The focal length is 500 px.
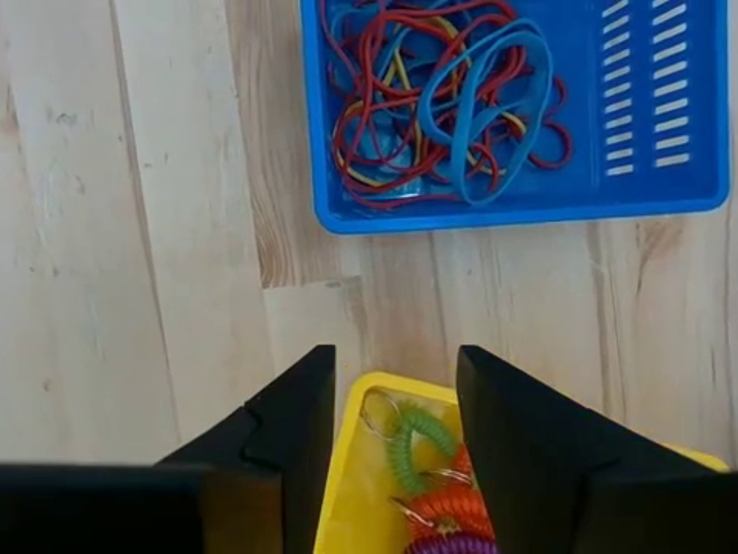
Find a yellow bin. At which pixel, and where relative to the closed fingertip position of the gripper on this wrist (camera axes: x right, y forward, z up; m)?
[372,460], offset (-0.005, 0.116, -0.064)

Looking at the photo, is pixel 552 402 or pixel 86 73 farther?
pixel 86 73

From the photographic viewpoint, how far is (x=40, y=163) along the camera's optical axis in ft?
0.64

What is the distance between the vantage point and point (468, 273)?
232 mm

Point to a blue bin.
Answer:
(657,194)

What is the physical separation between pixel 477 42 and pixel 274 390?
18.1cm

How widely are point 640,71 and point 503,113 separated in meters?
0.06

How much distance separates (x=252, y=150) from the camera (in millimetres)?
211

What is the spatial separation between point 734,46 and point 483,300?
0.18 meters

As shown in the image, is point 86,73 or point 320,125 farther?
point 86,73

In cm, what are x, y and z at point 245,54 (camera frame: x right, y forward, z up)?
(-5.2, 20.9, 9.4)

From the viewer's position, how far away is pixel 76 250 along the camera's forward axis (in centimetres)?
20.0

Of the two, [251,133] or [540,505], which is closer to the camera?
[540,505]

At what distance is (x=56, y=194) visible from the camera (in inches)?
7.77

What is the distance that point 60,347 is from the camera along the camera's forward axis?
0.20 meters

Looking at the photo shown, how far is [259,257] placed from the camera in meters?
0.21

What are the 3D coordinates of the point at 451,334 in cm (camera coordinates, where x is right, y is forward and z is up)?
(3.8, 23.2, -2.7)

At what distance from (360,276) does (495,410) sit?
0.14 metres

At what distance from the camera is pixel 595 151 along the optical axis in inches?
9.24
